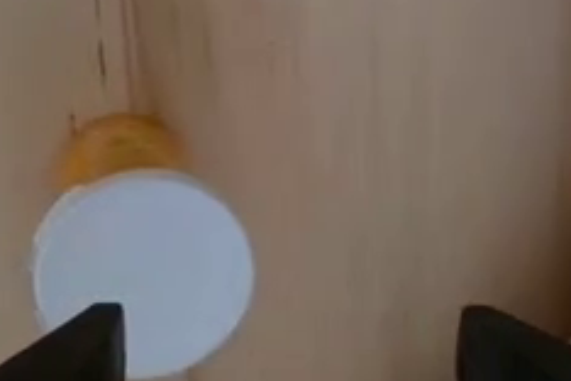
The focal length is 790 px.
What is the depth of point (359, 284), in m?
0.248
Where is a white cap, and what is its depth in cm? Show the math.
Position in the image: (140, 264)
Opposite edges: (46, 213), (239, 323)
Size in pixels = √((239 - 46)² + (323 - 213)²) = 222 px
Real size ≈ 4.6 cm
Distance = focal length · real size / size in pixels = 790 · 4.6 / 222 = 16.4 cm
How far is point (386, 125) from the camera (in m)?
0.231
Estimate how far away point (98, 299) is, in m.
0.159
